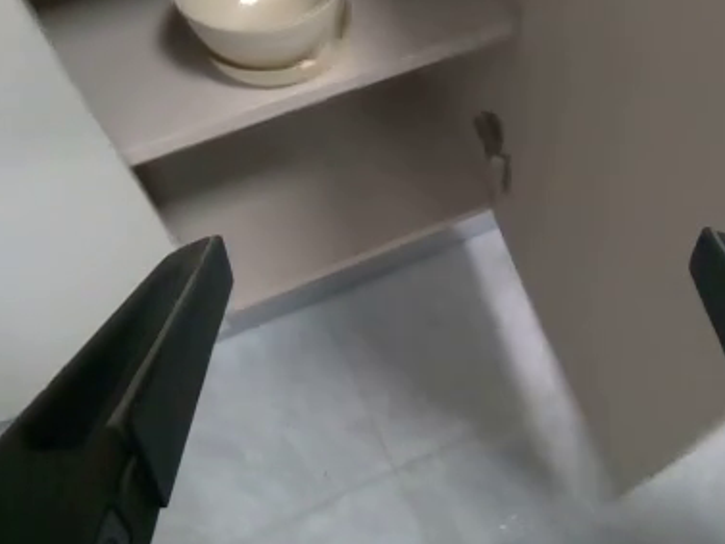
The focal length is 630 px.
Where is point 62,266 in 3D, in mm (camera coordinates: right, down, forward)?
(-271, -5, 596)

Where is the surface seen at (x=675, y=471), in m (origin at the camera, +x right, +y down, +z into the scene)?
(0.396, 0.253, 0.756)

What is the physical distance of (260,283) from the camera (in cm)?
80.1

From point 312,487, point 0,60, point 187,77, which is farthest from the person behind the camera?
point 312,487

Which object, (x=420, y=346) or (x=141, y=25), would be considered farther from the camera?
(x=420, y=346)

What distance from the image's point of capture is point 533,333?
0.862m

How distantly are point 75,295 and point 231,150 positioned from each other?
0.332m

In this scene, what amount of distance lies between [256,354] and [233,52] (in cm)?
46.0

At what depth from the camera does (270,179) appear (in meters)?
0.873

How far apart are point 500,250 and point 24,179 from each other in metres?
0.619

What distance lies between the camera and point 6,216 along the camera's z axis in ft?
1.705

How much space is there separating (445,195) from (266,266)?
0.831 feet

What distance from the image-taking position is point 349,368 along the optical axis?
86.1 cm

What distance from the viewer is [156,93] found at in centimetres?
55.7

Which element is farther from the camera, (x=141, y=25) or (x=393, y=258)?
(x=393, y=258)

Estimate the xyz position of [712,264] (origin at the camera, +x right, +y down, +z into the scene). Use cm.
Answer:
(7.2, -0.2, 12.3)

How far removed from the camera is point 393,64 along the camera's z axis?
558mm

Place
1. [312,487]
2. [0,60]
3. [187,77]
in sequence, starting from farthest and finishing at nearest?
[312,487] → [187,77] → [0,60]

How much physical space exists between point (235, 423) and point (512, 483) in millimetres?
364

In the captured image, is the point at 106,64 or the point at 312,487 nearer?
the point at 106,64

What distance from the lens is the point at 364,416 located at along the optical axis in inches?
32.73

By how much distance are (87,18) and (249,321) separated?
42.3 centimetres

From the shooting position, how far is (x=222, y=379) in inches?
33.77
